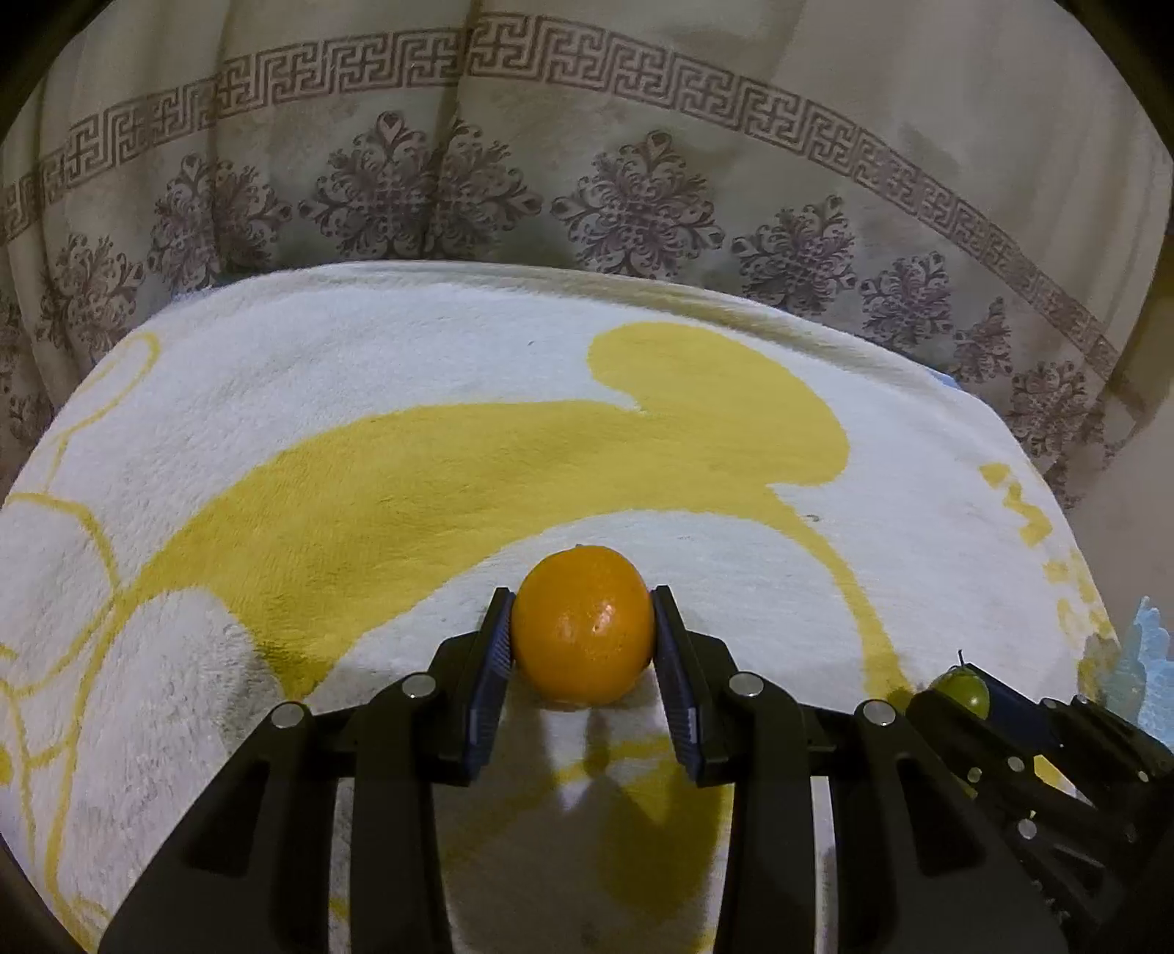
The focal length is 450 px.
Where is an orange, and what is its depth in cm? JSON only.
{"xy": [582, 624], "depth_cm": 10.0}
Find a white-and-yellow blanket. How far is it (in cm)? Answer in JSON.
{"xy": [367, 456], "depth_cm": 15.1}
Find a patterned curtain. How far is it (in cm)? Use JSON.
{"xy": [588, 147], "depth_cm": 25.8}
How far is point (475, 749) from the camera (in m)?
0.07
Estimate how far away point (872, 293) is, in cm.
36.0
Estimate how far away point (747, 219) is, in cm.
30.5
